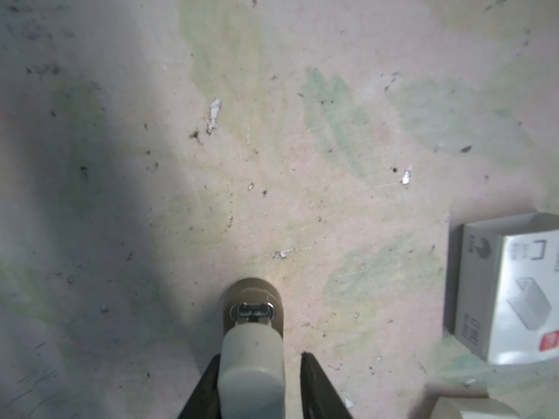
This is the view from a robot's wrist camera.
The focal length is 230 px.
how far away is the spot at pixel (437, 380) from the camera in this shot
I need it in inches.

4.9 in.

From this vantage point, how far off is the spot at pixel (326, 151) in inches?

3.7 in.

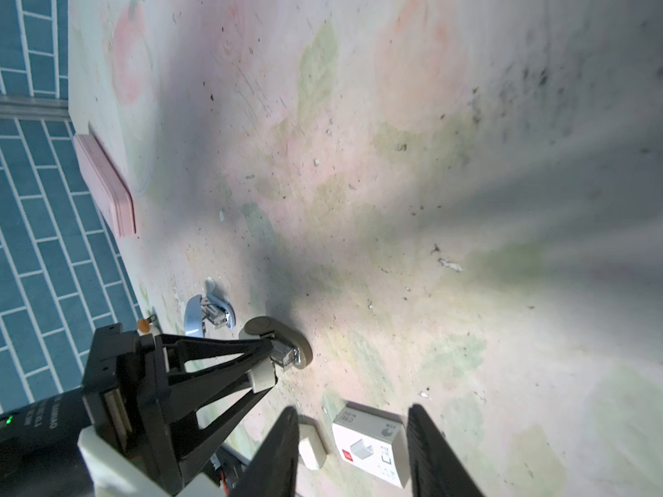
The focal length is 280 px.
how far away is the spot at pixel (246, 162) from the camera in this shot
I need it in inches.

9.2 in.

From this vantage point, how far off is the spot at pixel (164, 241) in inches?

17.1 in.

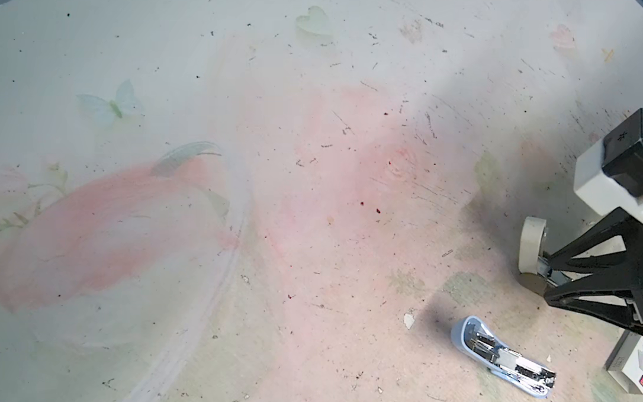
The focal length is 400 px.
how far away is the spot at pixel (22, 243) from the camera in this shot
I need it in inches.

13.0 in.

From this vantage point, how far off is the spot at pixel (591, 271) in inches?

10.4 in.

